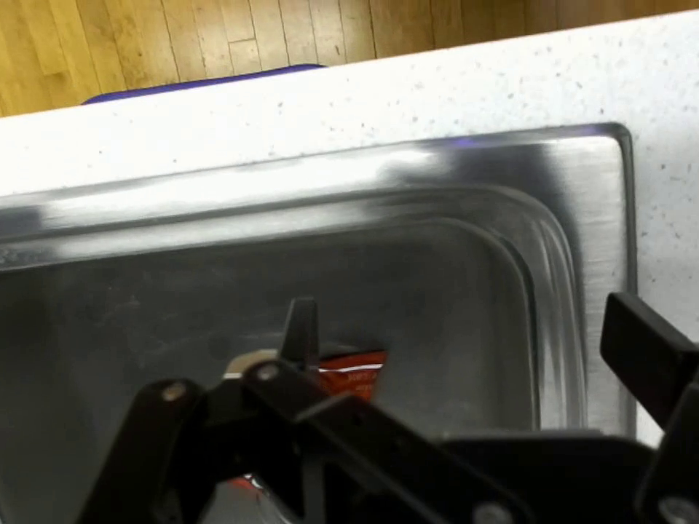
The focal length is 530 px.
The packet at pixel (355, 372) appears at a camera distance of 43.0 centimetres.
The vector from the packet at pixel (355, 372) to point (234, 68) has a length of 88.9 centimetres.
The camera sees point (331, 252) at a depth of 41.4 centimetres.
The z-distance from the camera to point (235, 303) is 44.0 centimetres.
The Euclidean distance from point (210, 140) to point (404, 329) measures 22.7 centimetres.
